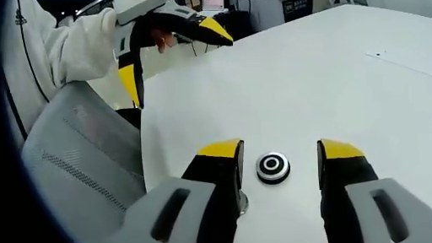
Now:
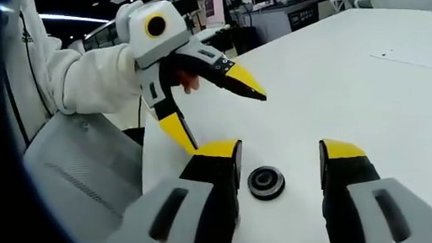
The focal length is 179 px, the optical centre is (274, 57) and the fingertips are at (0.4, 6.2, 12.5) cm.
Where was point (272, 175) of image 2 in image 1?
[278, 161]
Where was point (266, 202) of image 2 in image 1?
[272, 187]
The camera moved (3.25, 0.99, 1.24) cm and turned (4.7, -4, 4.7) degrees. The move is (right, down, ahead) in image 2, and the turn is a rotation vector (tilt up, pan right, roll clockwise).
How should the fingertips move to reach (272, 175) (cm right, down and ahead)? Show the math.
Match in image 1: (278, 161)
Lens distortion: too large to triangulate
Depth ≈ 17.1 cm
Right of the camera ≈ -0.2 cm
Down from the camera ≈ 13.4 cm
Offset = (right, down, depth) - fingertips = (-0.2, 13.4, 17.1) - (0.4, 6.2, 12.5) = (-0.6, 7.2, 4.6) cm
Between the fingers? no
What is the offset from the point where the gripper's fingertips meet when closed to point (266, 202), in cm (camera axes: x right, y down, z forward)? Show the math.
Match in image 1: (272, 187)
Lens distortion: too large to triangulate
Depth ≈ 15.3 cm
Right of the camera ≈ -0.9 cm
Down from the camera ≈ 16.4 cm
Offset = (right, down, depth) - fingertips = (-0.9, 16.4, 15.3) - (0.4, 6.2, 12.5) = (-1.3, 10.2, 2.8) cm
Between the fingers? no
